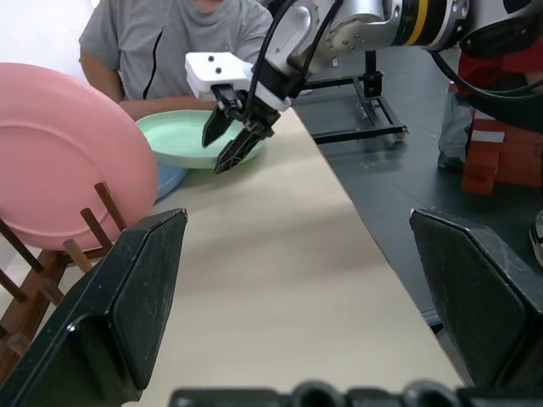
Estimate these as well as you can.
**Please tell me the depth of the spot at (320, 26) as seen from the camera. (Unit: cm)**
30.7 cm.

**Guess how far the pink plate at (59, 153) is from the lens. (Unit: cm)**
28.8 cm.

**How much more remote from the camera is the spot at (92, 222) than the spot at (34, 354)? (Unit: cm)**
25.8 cm.

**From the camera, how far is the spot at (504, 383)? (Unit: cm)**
6.5 cm.

